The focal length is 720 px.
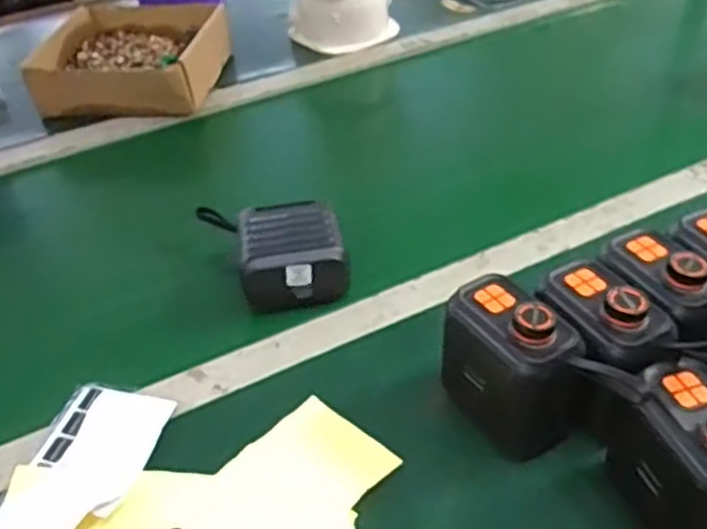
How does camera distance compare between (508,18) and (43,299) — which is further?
(508,18)

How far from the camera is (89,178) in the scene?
0.836m

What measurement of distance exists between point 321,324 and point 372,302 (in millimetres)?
47

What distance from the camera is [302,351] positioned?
0.567 meters

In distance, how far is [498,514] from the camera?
1.471ft

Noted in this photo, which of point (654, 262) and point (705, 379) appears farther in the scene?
point (654, 262)

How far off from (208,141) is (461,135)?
49.1 cm

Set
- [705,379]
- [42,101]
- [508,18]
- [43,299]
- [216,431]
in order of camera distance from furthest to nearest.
1. [508,18]
2. [42,101]
3. [43,299]
4. [216,431]
5. [705,379]

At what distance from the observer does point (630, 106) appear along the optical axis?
1.266 meters

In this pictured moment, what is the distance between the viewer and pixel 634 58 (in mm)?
1222

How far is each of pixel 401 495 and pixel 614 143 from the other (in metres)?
1.011

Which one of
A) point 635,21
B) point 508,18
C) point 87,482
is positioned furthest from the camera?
point 635,21

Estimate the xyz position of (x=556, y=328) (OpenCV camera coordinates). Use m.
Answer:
(0.123, 0.039, 0.436)

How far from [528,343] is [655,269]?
113mm

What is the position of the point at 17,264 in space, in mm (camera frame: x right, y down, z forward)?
(-372, -1, 798)

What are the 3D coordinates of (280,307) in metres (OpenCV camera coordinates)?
(-0.061, 0.036, 0.600)

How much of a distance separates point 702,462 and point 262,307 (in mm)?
353

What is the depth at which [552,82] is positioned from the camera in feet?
3.940

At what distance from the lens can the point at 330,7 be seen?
95.2cm

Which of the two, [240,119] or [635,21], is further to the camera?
[635,21]

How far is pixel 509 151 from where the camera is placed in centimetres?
124.4

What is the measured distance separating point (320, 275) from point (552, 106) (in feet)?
2.570

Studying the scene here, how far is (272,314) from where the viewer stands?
60.6 centimetres
